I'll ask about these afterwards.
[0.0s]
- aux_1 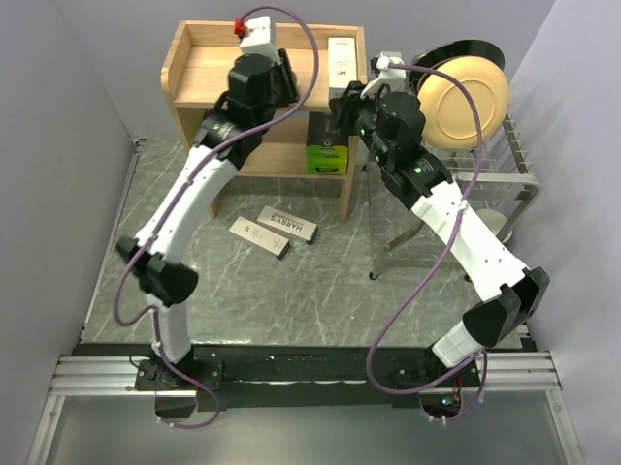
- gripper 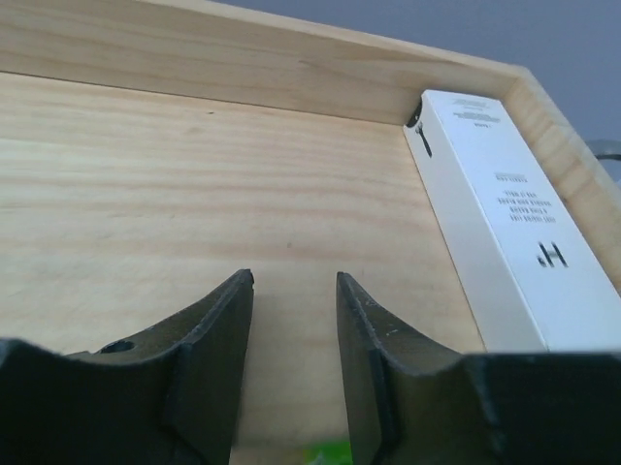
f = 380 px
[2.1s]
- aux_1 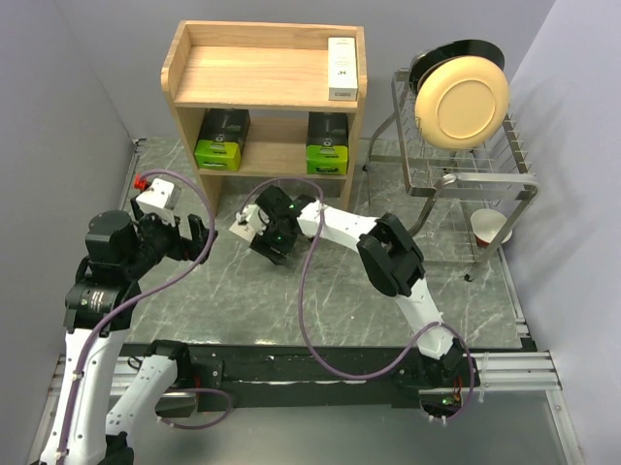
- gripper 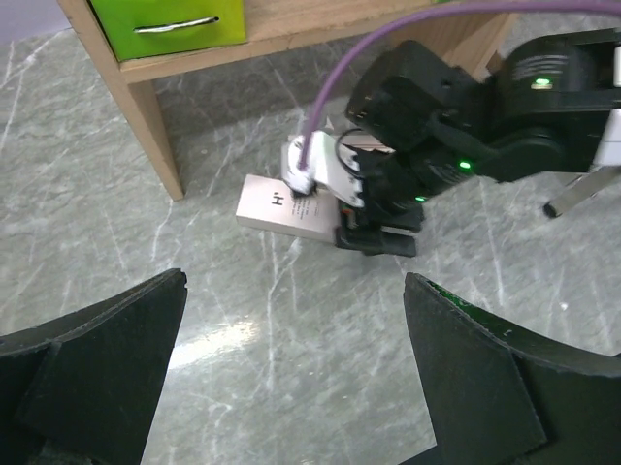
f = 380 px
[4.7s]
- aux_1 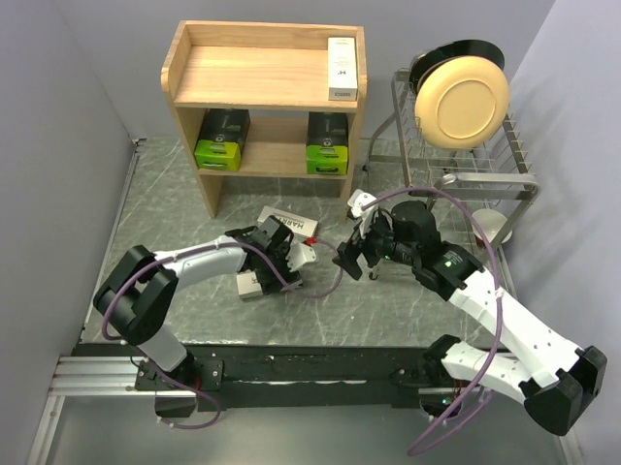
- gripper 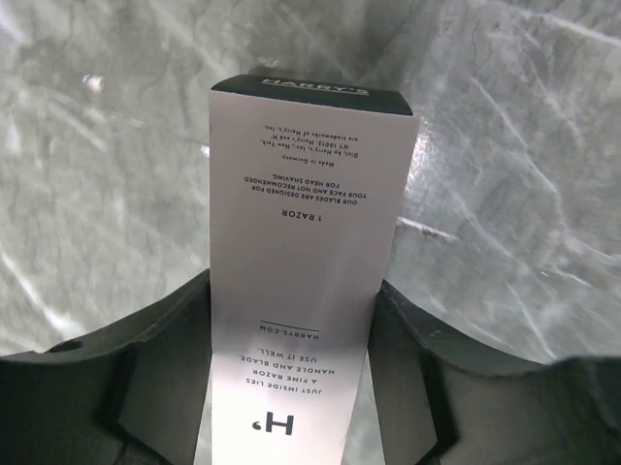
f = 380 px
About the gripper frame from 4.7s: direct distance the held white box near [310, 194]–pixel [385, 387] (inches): 2.3
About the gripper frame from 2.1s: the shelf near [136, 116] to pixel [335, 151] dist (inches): 7.0
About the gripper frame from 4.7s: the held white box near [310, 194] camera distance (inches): 4.2
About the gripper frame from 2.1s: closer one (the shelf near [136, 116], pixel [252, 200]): shelf near [136, 116]
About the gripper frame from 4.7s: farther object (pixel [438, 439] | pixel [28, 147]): pixel [28, 147]
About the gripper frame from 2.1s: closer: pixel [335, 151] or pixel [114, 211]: pixel [335, 151]
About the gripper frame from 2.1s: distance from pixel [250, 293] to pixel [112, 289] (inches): 6.3
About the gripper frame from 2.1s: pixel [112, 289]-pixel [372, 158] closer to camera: pixel [372, 158]
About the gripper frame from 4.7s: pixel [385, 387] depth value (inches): 4.2
